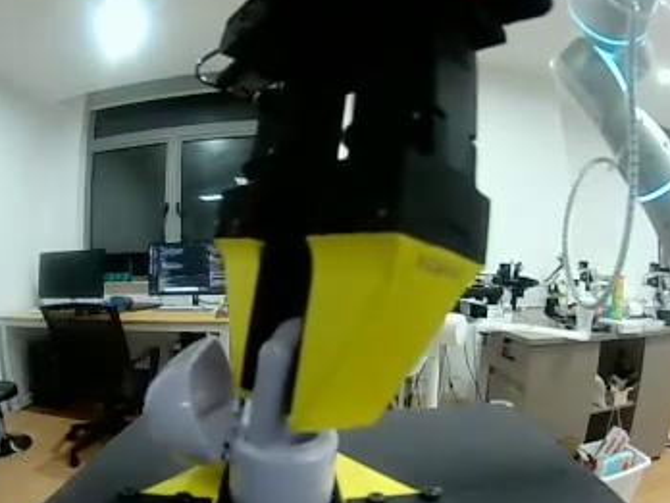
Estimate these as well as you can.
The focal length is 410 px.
Operator: Tell me if the spot at column 524, row 160 is nearer to the camera than 6 feet. Return JSON.
Robot: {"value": false}
Operator: How far from the spot at column 511, row 83 is the spot at column 320, row 270 (feet)? Return JSON.
Robot: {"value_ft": 11.2}
Operator: How far away does the spot at column 511, row 83 sit from the point where this was shot (feet)? Return JSON.
Robot: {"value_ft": 9.3}
Operator: Find the distance between the spot at column 97, row 14 and the camera. I need it in feet. Return JSON.
Robot: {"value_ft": 5.8}
Operator: Camera distance of the spot at column 488, row 97 (feet)? Return JSON.
Robot: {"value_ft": 9.3}
Operator: Could you tell me how far apart the spot at column 488, row 97 and the spot at column 524, row 160 really are (feet)? Return JSON.
Robot: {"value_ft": 1.8}
Operator: The spot at column 545, row 409 is how far from the camera (feet)? Return JSON.
Robot: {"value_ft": 4.4}
